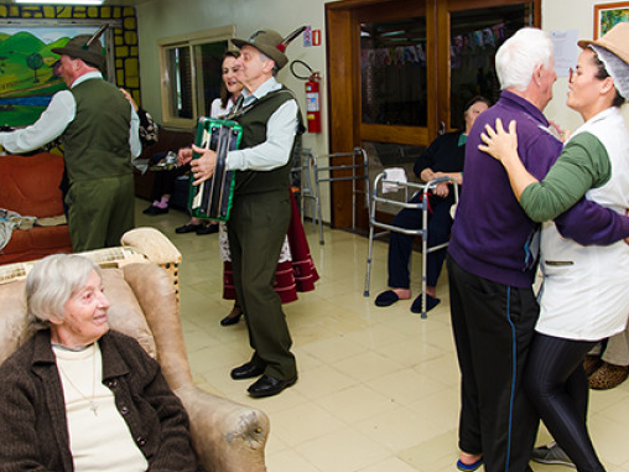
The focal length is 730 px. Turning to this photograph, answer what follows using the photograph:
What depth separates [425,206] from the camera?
425 centimetres

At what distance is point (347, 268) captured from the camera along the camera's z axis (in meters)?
5.48

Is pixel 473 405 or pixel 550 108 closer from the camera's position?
pixel 473 405

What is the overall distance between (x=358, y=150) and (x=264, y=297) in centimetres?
333

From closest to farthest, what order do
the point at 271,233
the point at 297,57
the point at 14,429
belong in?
the point at 14,429
the point at 271,233
the point at 297,57

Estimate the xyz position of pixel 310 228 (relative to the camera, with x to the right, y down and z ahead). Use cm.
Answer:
(-4, -7, 690)

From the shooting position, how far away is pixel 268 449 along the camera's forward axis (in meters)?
2.89

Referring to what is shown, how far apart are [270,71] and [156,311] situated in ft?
4.89

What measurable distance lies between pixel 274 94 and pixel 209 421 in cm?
173

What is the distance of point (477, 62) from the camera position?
5.38 metres

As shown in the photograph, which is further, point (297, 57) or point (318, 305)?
point (297, 57)

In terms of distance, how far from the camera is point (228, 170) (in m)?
3.16

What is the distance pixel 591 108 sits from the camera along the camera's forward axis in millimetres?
2136

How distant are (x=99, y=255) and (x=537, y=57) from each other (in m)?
1.52

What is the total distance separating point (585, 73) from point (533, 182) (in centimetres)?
38

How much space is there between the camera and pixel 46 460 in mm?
1813

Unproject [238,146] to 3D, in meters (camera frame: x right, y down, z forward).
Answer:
(-0.33, -0.39, 3.18)

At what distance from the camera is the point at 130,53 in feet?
33.3

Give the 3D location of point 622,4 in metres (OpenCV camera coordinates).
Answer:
(1.76, -1.32, 4.13)

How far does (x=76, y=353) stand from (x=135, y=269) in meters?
0.43

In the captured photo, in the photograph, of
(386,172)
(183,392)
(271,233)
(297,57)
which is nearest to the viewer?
(183,392)

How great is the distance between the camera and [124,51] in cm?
1009
